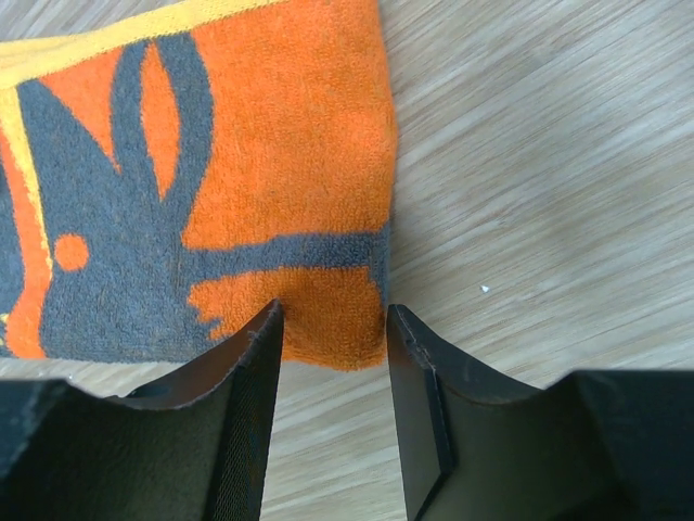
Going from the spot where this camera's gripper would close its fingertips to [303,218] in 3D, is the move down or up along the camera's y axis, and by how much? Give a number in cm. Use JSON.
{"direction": "up", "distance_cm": 3.3}

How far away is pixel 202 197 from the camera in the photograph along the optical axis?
158 mm

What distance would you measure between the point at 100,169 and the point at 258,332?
11.0 centimetres

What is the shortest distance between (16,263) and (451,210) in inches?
7.65

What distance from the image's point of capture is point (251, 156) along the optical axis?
0.491 feet

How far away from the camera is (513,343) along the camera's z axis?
146 mm

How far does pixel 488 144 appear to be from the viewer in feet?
0.45

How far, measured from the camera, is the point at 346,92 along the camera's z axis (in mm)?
136

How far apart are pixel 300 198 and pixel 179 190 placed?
5.0 cm

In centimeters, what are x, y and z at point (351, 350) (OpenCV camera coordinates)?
(0.1, 2.9, 14.3)

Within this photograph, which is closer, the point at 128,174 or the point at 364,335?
the point at 364,335

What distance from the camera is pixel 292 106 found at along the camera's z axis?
140mm

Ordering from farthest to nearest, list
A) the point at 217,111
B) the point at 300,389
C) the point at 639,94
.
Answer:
1. the point at 300,389
2. the point at 217,111
3. the point at 639,94

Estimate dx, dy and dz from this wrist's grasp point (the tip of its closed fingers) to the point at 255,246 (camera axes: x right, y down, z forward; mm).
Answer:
(-30, -24, 4)

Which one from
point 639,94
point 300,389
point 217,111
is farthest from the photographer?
point 300,389

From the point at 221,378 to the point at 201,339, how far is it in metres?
0.08

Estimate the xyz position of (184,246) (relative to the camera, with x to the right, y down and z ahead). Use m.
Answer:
(-0.063, -0.006, 0.164)

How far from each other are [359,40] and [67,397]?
127 mm

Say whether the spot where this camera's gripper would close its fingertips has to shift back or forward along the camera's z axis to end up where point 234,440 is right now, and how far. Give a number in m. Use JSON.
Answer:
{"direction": "back", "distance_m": 0.069}

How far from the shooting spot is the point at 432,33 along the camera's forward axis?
13.7 centimetres

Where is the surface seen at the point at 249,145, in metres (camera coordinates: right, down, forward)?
(-0.034, -0.041, 0.149)

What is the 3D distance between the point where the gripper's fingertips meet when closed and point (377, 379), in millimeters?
34

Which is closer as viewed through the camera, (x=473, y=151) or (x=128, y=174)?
(x=473, y=151)

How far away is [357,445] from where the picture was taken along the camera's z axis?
17.2 centimetres

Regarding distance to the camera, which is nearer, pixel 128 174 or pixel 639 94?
pixel 639 94

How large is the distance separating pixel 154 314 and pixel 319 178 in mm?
86

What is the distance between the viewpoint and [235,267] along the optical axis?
0.16 meters
